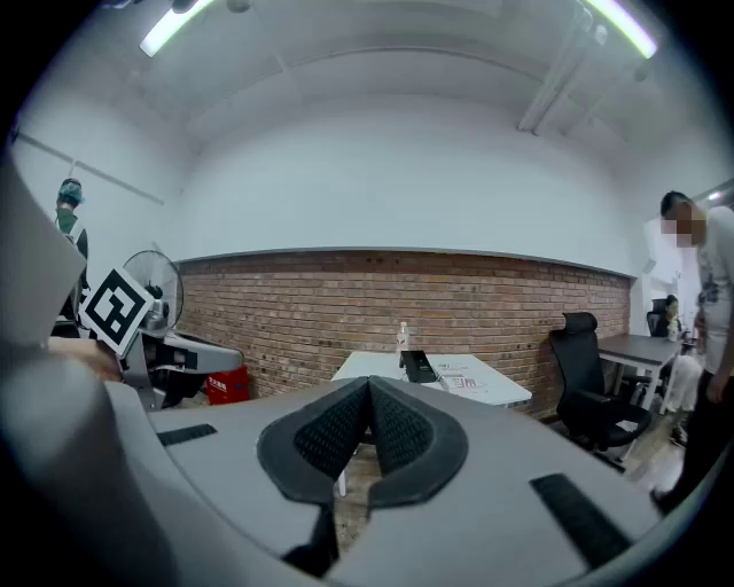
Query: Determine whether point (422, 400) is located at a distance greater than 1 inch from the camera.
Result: yes
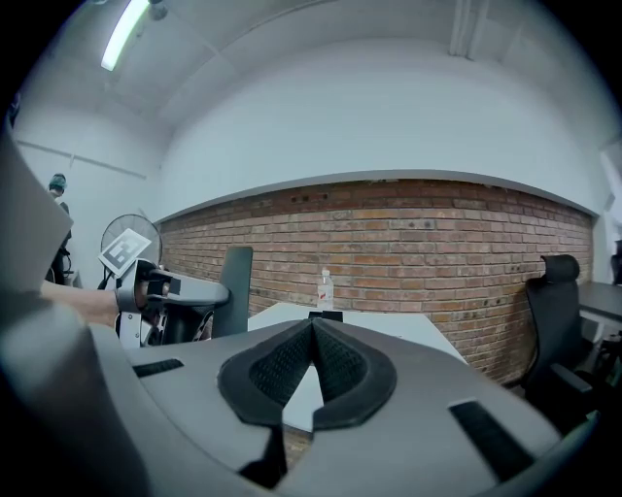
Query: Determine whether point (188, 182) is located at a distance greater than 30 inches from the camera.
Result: yes
